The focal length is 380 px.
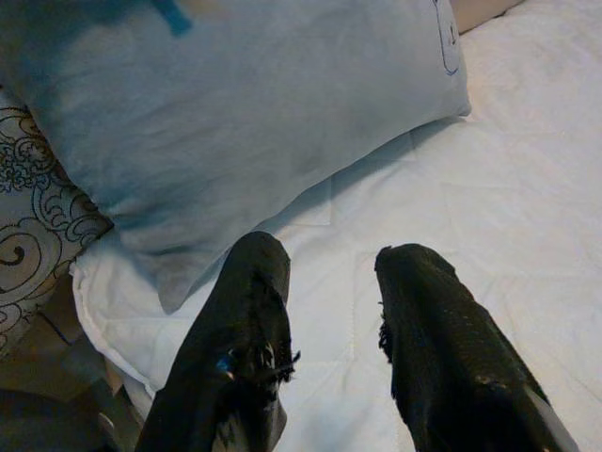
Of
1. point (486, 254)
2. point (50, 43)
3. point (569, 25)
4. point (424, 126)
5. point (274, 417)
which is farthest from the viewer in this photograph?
point (569, 25)

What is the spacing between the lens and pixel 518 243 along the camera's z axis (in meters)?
0.317

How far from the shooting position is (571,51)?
591 mm

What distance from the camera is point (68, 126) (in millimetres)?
242

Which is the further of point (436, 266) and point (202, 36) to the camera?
point (202, 36)

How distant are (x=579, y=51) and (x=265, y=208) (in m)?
0.595

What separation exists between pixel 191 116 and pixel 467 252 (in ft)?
0.767

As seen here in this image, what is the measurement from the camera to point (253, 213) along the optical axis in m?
0.304

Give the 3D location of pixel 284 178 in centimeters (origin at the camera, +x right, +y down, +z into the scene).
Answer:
(-1.5, -3.7, 30.9)

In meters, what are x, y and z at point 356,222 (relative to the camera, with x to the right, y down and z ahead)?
(0.046, -0.002, 0.330)

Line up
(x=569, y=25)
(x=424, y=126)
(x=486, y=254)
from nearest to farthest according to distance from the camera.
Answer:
(x=486, y=254) < (x=424, y=126) < (x=569, y=25)

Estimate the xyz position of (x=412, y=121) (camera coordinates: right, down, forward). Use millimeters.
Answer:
(112, -106, 392)

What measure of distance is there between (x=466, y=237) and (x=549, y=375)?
116 mm

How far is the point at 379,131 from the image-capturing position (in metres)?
0.363

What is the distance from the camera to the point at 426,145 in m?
0.405

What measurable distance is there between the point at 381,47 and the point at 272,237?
0.912 feet

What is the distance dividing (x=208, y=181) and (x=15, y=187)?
0.155m

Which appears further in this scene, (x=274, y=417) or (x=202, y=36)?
(x=202, y=36)

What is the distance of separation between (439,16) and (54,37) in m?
0.329

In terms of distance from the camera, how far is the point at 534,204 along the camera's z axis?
0.351 metres

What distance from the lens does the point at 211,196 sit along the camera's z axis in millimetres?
274

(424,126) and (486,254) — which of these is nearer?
(486,254)

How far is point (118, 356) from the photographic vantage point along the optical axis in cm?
29.1
